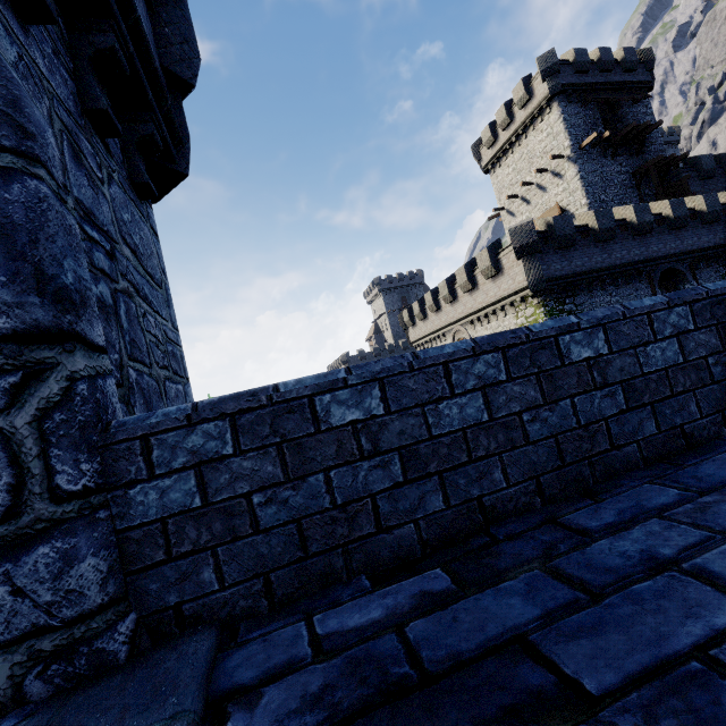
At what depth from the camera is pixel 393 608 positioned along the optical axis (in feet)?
4.87

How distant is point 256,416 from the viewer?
1756 mm

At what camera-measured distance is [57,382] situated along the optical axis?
1520 millimetres

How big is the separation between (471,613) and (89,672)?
1490 mm

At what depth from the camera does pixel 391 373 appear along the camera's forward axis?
1937 millimetres

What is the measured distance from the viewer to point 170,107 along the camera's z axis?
4551mm

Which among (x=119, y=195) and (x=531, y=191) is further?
(x=531, y=191)

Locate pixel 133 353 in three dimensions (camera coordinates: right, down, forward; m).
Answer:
(-1.79, -0.08, 2.84)

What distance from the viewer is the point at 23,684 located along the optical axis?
1.36 meters

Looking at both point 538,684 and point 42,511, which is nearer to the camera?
point 538,684

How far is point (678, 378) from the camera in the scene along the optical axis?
2377 millimetres

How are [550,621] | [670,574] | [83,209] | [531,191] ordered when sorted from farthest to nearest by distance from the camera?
[531,191] > [83,209] > [670,574] > [550,621]

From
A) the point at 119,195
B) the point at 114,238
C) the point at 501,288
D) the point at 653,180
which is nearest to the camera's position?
the point at 114,238

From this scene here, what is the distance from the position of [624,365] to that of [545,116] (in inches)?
1483

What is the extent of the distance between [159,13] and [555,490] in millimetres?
7494

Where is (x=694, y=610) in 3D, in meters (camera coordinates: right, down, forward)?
(1.01, 0.76, 1.11)

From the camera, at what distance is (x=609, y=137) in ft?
95.8

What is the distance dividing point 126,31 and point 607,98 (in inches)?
1514

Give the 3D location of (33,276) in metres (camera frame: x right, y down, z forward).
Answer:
(-1.40, -0.37, 1.54)

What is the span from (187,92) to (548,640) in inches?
283

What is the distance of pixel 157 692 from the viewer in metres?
1.24

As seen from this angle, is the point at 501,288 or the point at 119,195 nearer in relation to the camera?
the point at 119,195

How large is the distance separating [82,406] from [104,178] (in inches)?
100
